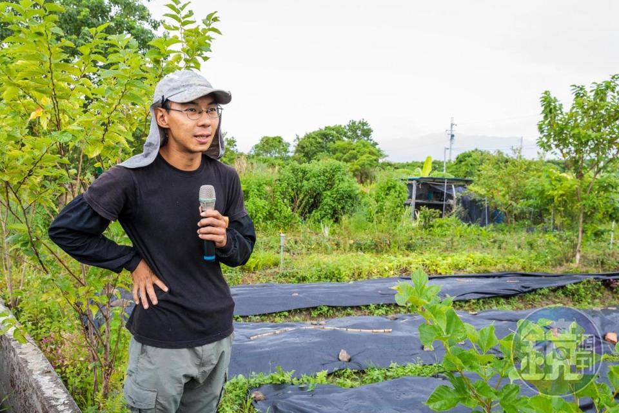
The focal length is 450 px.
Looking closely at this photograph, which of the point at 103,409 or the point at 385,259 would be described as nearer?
the point at 103,409

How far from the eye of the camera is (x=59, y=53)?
6.63 feet

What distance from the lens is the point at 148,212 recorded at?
67.5 inches

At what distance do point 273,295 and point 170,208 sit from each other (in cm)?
427

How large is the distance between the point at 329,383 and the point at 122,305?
5.78 ft

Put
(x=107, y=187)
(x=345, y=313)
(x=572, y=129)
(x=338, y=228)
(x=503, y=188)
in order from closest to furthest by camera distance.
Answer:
(x=107, y=187) → (x=345, y=313) → (x=572, y=129) → (x=338, y=228) → (x=503, y=188)

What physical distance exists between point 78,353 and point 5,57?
1889mm

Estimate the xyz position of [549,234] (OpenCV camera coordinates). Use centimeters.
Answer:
(448, 52, 843)

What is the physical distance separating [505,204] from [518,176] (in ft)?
3.09

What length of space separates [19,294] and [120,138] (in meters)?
1.20

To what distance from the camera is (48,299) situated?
402cm

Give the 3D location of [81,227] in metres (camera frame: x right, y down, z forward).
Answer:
(-0.82, 0.08, 1.63)

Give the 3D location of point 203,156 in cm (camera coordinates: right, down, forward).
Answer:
(-46, -22, 196)

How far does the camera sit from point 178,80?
1715 millimetres

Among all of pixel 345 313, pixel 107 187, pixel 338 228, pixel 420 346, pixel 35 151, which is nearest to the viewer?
pixel 107 187

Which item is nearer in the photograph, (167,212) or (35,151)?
(167,212)

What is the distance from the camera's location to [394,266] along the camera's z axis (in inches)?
305

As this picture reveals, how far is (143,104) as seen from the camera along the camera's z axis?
7.72 ft

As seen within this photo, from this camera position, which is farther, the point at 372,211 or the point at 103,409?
the point at 372,211

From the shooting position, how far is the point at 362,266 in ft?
24.9

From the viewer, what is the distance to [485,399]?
1.13 m

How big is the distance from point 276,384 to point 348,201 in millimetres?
8399

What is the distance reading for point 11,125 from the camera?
2.29 metres
